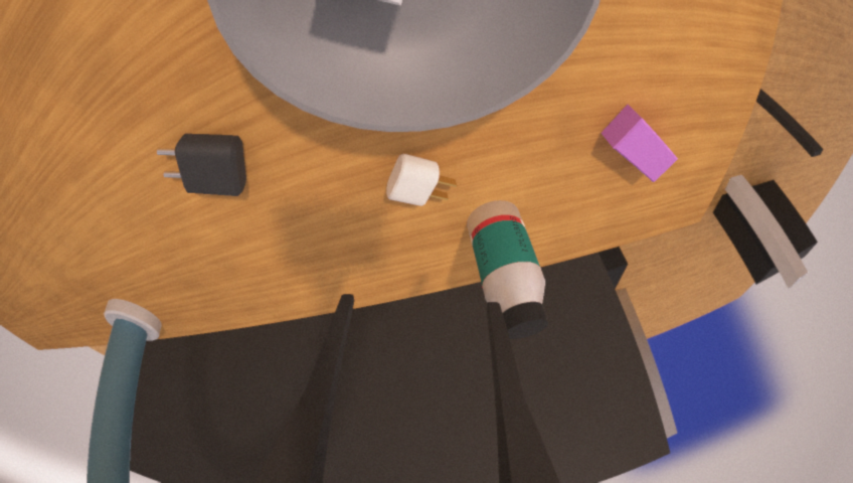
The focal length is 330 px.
Prompt: How much more must the gripper move forward for its fingers to be level with the plug at column 415, row 180 in millimetres?
Response: 75

Prompt: In this wrist-cam shot, is the block at column 639, row 144 right of the fingers? Answer yes or no.
Response: yes

Prompt: How far ahead, along the approach direction, is the block at column 639, row 144 from the gripper fingers in millimetres?
Response: 90

Prompt: Along the approach vector, what's the offset from the TCP to the bottle at column 508, row 267 in millimetres?
Response: 54

Prompt: How far are the tips of the gripper jaws from the charger at column 209, row 163 in millimetres?
Response: 144

Prompt: How far should the hand move laterally to line up with the bottle at column 508, row 267 in millimetres?
Response: right by 55

Prompt: How far forward, along the gripper's axis, is the point at column 102, row 175 from the tips of the jaws in millimetres?
Response: 51

